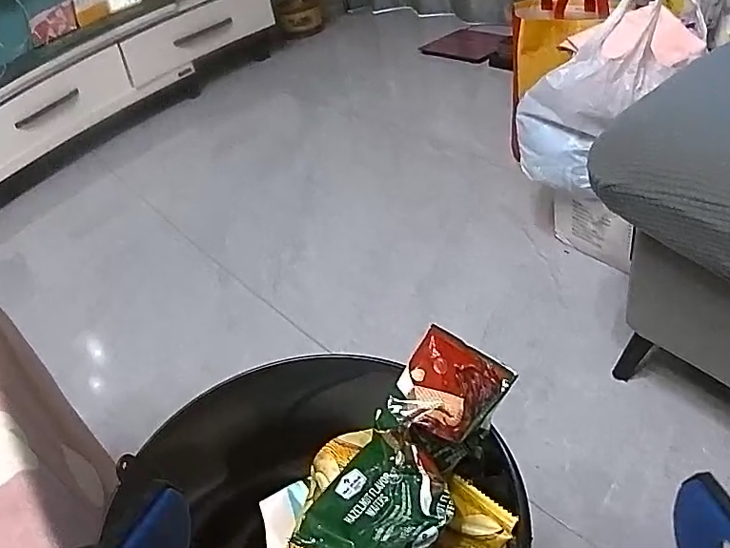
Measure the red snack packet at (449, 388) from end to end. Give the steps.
Real size ≈ 4.4 cm
Edges: (423, 431), (473, 349)
Apparent size = √((473 - 423)² + (431 - 349)²) = 96 px
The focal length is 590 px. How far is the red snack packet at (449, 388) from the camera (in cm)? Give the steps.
Depth = focal length × real size / apparent size = 590 × 4.4 / 96 = 27.0 cm
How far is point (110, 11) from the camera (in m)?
1.64
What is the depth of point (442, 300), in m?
0.97
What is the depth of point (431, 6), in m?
2.23
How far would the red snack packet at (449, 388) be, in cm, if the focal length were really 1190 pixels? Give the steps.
Depth = focal length × real size / apparent size = 1190 × 4.4 / 96 = 54.5 cm
